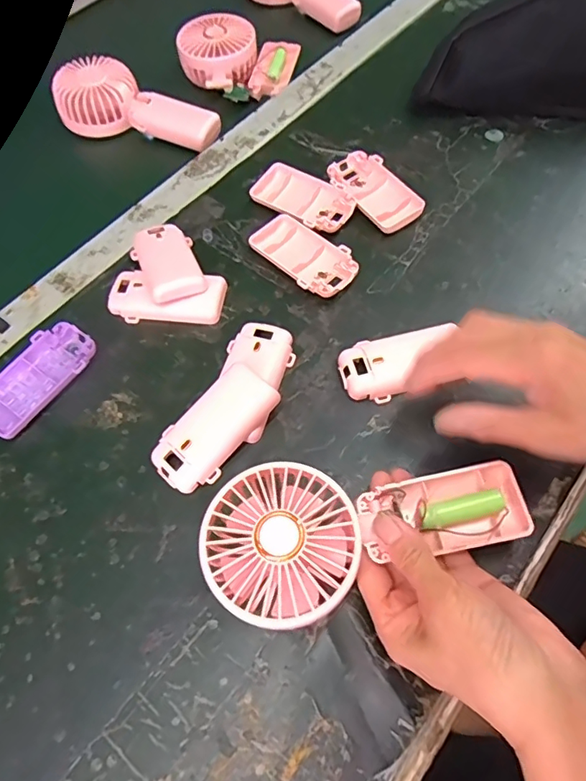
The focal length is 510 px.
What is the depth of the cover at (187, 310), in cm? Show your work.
Opposite edges: (108, 295), (223, 303)
True size ≈ 9.5 cm
Size in the image = sqrt((223 - 108)^2 + (303 - 295)^2) = 115 px
Distance from the camera = focal length * true size / size in the image = 510 * 9.5 / 115 = 42.1 cm
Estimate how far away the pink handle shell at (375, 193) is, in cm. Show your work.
Opposite edges: (344, 158), (411, 222)
True size ≈ 8.4 cm
Size in the image = sqrt((411 - 344)^2 + (222 - 158)^2) = 93 px
Distance from the camera = focal length * true size / size in the image = 510 * 8.4 / 93 = 46.1 cm
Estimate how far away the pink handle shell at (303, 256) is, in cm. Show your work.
Opposite edges: (256, 231), (351, 282)
True size ≈ 9.1 cm
Size in the image = sqrt((351 - 256)^2 + (282 - 231)^2) = 108 px
Distance from the camera = focal length * true size / size in the image = 510 * 9.1 / 108 = 43.0 cm
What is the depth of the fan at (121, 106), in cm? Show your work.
Opposite edges: (51, 93), (218, 114)
True size ≈ 17.5 cm
Size in the image = sqrt((218 - 51)^2 + (114 - 93)^2) = 168 px
Distance from the camera = focal length * true size / size in the image = 510 * 17.5 / 168 = 53.1 cm
